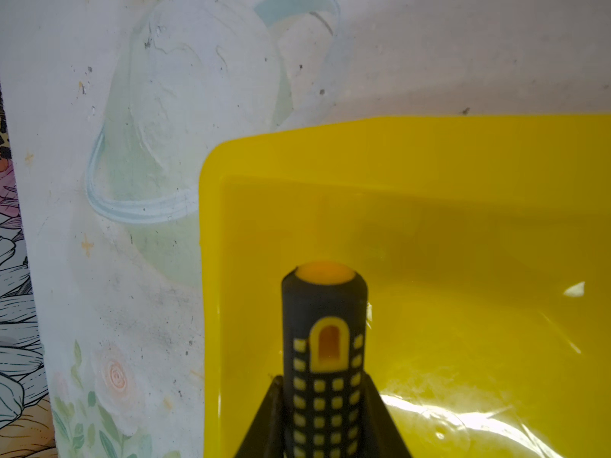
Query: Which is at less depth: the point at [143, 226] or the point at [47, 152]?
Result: The point at [143, 226]
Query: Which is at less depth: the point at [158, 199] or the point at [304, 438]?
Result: The point at [304, 438]
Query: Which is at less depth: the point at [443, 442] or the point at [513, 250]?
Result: The point at [513, 250]
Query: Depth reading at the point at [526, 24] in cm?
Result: 9.9 cm
